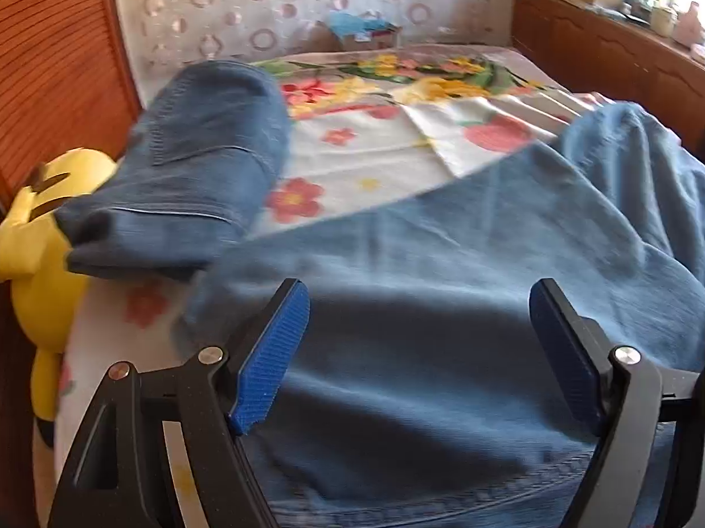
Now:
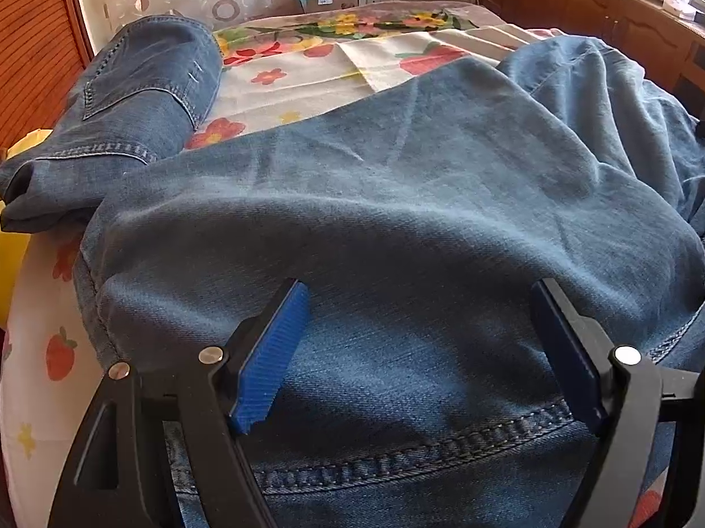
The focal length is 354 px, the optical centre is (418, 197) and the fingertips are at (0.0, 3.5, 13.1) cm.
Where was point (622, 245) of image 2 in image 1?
[661, 320]
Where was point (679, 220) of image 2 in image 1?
out of view
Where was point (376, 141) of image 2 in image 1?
[466, 226]
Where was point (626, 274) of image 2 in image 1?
[663, 343]
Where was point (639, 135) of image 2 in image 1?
[674, 209]
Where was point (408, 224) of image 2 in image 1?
[510, 311]
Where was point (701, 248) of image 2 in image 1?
out of view
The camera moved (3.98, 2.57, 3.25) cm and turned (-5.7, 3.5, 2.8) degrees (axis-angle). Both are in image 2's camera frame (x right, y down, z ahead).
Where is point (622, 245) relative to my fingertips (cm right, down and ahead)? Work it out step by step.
In image 1: (661, 320)
Lens distortion: too large to triangulate
Depth by eye ≈ 14.4 cm
Right of the camera ≈ 9.5 cm
Down from the camera ≈ 2.3 cm
Offset = (right, down, depth) - fingertips = (9.5, 2.3, 14.4) - (0.0, 3.5, 13.1) = (9.5, -1.2, 1.3) cm
Between the fingers? no
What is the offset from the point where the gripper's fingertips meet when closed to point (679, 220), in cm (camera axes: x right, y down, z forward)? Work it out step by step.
In image 1: out of view, so can't triangulate
Depth by eye ≈ 15.5 cm
Right of the camera ≈ 14.3 cm
Down from the camera ≈ 1.3 cm
Offset = (right, down, depth) - fingertips = (14.3, 1.3, 15.5) - (0.0, 3.5, 13.1) = (14.3, -2.2, 2.4) cm
Between the fingers? no
